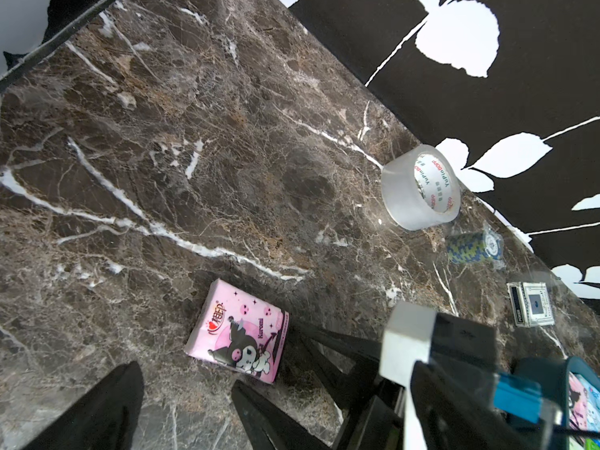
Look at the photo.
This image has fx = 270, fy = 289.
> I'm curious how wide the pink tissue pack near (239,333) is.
~70 mm.
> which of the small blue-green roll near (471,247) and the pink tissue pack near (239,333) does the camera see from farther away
The small blue-green roll.
